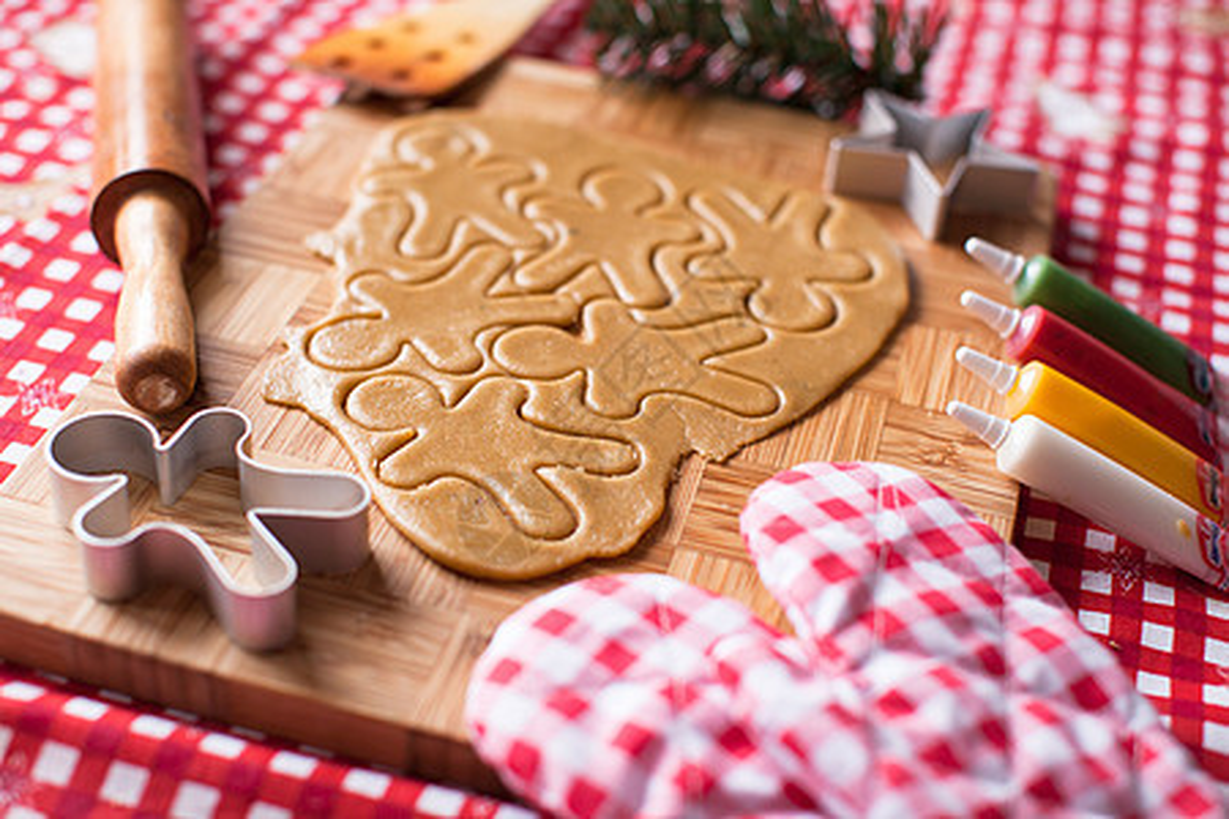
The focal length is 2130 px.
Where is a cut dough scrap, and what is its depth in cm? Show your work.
Position in the image: (572, 331)
Edge pixels: (266, 391), (905, 271)
Span in the image = sqrt((905 - 266)**2 + (391 - 271)**2) = 650 px
Actual span ~ 22.2 cm
Distance = focal length * actual span / span in the image = 2130 * 22.2 / 650 = 72.7 cm
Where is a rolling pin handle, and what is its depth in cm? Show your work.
Position in the image: (154, 304)
Edge pixels: (151, 189), (157, 413)
Span in the image = sqrt((157 - 151)**2 + (413 - 189)**2) = 224 px
Actual span ~ 7.2 cm
Distance = focal length * actual span / span in the image = 2130 * 7.2 / 224 = 68.5 cm
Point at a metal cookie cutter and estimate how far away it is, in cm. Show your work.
Position in the image: (181, 552)
Edge pixels: (50, 468), (361, 563)
Span in the image = sqrt((361 - 50)**2 + (563 - 468)**2) = 325 px
Actual span ~ 9.6 cm
Distance = focal length * actual span / span in the image = 2130 * 9.6 / 325 = 62.9 cm
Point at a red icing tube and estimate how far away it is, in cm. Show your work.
Position in the image: (1102, 372)
Edge pixels: (965, 293), (1216, 440)
Span in the image = sqrt((1216 - 965)**2 + (440 - 293)**2) = 291 px
Actual span ~ 9.7 cm
Distance = focal length * actual span / span in the image = 2130 * 9.7 / 291 = 71.0 cm
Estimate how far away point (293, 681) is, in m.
0.60
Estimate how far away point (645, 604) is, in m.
0.61
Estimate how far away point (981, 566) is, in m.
0.63
